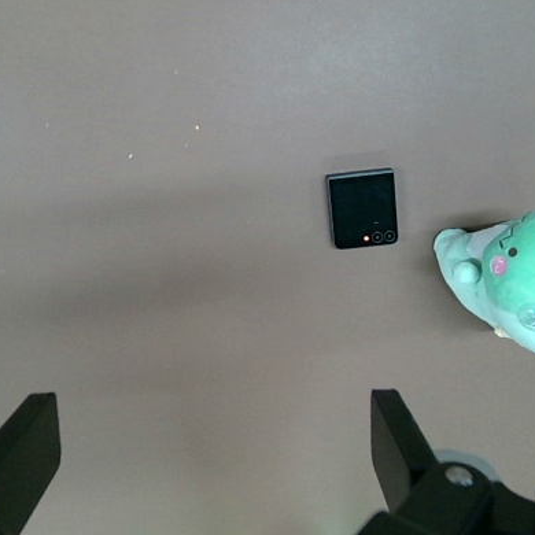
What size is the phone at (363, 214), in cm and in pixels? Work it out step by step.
True size ≈ 8.4 cm
Edge pixels: (359, 171), (366, 246)
Apparent size = √((366 − 359)² + (246 − 171)²) = 75 px
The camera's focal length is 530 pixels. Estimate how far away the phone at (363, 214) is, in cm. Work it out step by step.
Distance from the camera = focal length × true size / apparent size = 530 × 8.4 / 75 = 59.4 cm
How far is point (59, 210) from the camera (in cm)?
61.0
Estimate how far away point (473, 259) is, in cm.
52.3
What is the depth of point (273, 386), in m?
0.638
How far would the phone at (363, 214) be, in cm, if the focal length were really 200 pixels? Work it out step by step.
Distance from the camera = focal length × true size / apparent size = 200 × 8.4 / 75 = 22.4 cm
